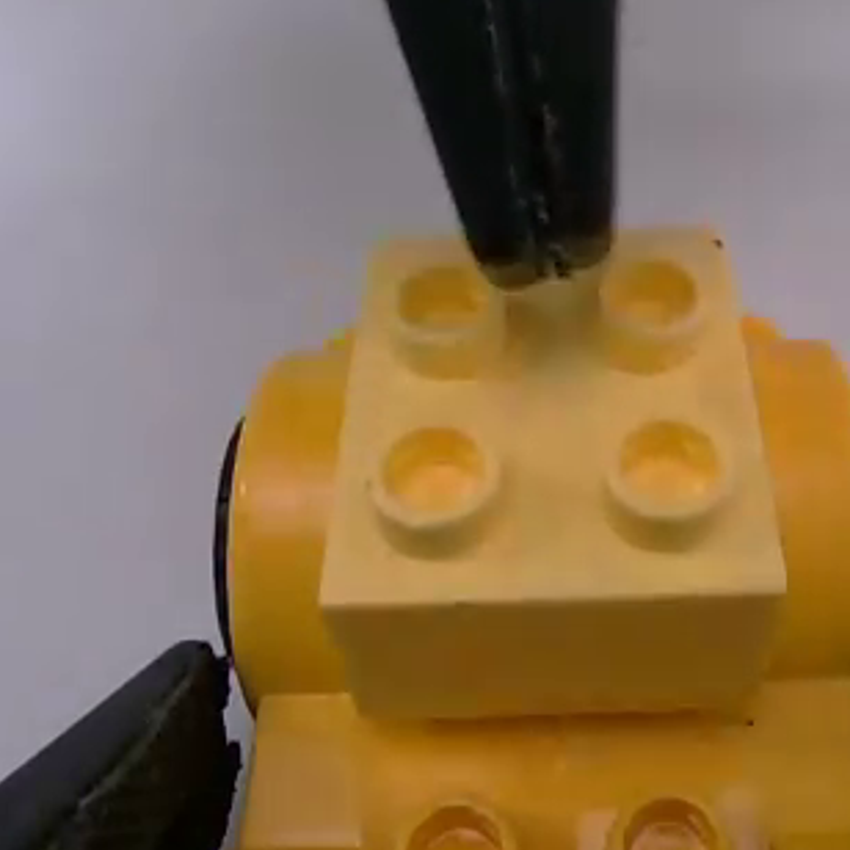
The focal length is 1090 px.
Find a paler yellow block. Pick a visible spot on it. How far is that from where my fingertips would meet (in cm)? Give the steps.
Where the fingertips would meet: pixel (577, 704), depth ≈ 9.5 cm
Paler yellow block: pixel (553, 586), depth ≈ 7.7 cm
Forward = object depth − fingertip depth = 7.7 − 9.5 = -1.8 cm
Right of the fingertips ≈ -0.2 cm
Down from the fingertips ≈ -1.5 cm
Straight-line distance = √(forward² + right² + down²) = √((-1.8)² + (-0.2)² + (-1.5)²) = 2.4 cm
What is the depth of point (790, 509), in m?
0.09
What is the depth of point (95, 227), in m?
0.16
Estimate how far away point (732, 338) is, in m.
0.09
